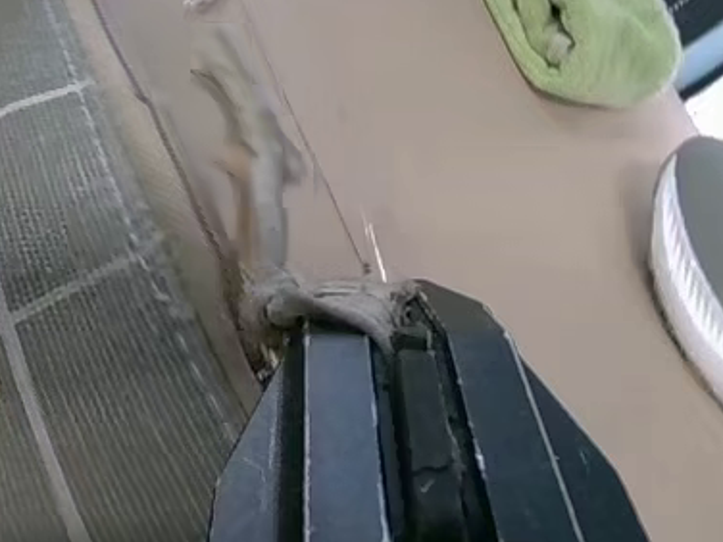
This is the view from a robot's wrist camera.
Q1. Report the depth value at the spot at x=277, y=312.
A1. about 8.5cm

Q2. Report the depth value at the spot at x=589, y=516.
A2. about 6.3cm

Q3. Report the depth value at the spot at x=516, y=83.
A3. about 37.7cm

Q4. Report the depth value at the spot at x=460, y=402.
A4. about 7.0cm

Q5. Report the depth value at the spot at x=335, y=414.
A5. about 6.8cm

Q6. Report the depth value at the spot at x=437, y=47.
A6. about 35.4cm

